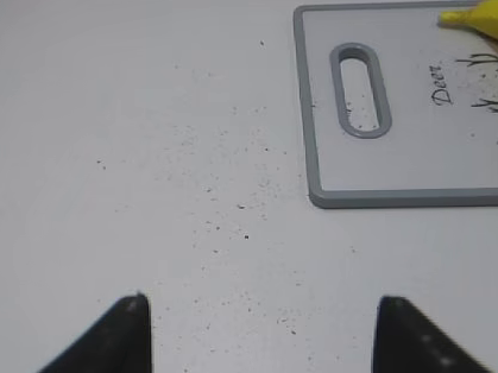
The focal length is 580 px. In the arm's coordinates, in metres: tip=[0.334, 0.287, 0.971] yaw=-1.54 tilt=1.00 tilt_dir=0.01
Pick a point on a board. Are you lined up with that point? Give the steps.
Board: pixel (392, 172)
Going straight down, the gripper lands: below the picture
Offset right in the picture ≈ 0.105 m
Offset up in the picture ≈ 0.211 m
Picture right, in the arm's axes = (cos(yaw), sin(yaw)) = (cos(-1.54), sin(-1.54)) = (0.031, -1.000)
Picture up, in the arm's axes = (-sin(yaw), cos(yaw)) = (1.000, 0.031)
Move = offset right × picture right + offset up × picture up = 0.105 × (0.031, -1.000) + 0.211 × (1.000, 0.031) = (0.214, -0.098) m
Target = tip + move = (0.334, 0.287) + (0.214, -0.098) = (0.548, 0.189) m
Length of the move = √(0.214² + (-0.098)²) = 0.235 m
Lined up (within 0.02 m)? 0.235 ≥ 0.02, so no
